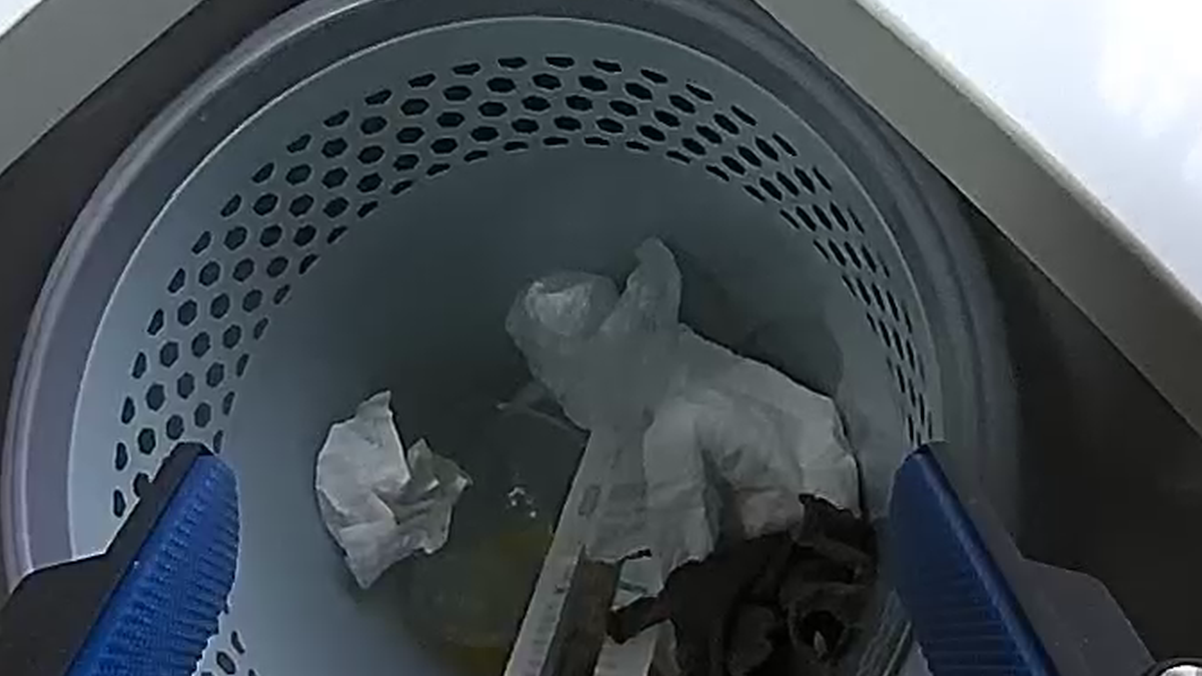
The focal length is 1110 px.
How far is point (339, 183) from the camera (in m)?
0.356
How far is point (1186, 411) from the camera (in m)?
0.171
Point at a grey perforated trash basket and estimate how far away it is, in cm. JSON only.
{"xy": [506, 26], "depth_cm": 30.7}
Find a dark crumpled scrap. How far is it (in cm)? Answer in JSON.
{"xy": [774, 608], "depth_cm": 36.8}
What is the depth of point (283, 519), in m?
0.384
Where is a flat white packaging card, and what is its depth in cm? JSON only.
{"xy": [568, 662], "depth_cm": 36.4}
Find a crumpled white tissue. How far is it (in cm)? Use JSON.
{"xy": [389, 483], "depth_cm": 38.9}
